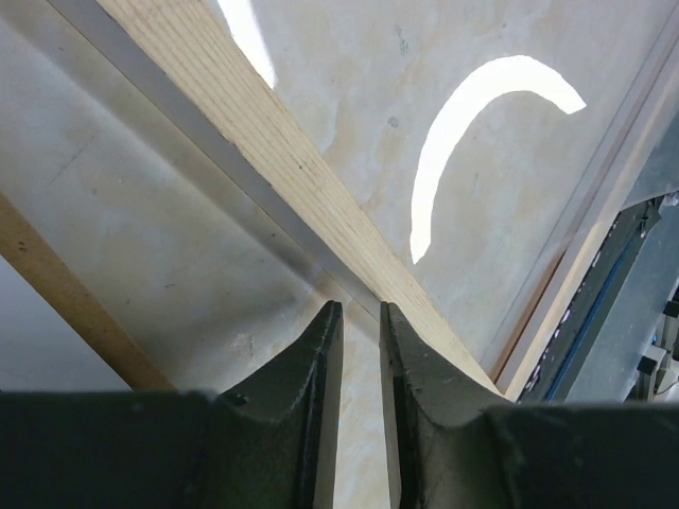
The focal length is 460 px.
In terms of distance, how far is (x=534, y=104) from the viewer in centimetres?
23.2

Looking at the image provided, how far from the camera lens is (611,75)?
299 mm

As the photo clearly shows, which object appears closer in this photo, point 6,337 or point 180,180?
point 6,337

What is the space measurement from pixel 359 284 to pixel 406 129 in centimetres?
5.9

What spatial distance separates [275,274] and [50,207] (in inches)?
2.52

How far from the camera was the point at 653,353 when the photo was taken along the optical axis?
82.6 cm

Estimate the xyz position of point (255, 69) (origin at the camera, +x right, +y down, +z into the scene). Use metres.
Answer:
(-0.020, -0.044, 0.109)

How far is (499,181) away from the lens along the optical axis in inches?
9.02

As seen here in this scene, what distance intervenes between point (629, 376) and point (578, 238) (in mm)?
575

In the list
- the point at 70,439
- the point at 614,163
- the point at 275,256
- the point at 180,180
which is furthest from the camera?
the point at 614,163

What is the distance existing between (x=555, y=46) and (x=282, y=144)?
0.605ft

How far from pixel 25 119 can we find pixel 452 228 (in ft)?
0.546

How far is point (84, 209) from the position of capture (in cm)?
10.0

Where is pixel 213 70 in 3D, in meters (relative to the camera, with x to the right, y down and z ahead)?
(-0.028, -0.041, 0.102)

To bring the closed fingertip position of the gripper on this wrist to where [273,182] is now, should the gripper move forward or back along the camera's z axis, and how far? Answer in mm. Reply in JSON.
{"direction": "back", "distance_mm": 29}

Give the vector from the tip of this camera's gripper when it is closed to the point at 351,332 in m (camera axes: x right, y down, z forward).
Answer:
(-0.002, 0.012, 0.032)

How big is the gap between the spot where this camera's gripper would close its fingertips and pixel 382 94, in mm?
73

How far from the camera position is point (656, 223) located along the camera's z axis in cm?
51.1

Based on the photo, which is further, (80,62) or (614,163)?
(614,163)

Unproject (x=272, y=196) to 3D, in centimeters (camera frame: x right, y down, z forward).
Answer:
(-1.9, -1.6, 13.1)

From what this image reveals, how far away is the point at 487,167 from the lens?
0.216m

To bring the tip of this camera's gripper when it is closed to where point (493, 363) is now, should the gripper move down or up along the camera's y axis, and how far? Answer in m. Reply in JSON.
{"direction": "down", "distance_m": 0.052}

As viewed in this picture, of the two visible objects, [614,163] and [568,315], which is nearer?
[614,163]

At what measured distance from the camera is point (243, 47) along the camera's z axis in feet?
0.376

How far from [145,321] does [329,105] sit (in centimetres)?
8.0

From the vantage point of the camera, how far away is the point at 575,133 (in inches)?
11.11

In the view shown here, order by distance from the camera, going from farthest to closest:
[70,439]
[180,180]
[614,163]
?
[614,163] → [180,180] → [70,439]
